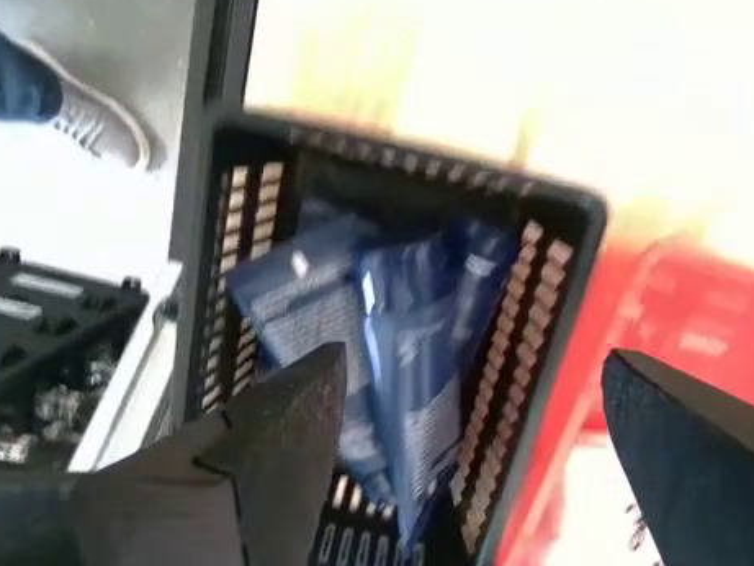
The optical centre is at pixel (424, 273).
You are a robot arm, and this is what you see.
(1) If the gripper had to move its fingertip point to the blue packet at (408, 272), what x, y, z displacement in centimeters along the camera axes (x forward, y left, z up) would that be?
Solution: (5.1, 1.5, 1.9)
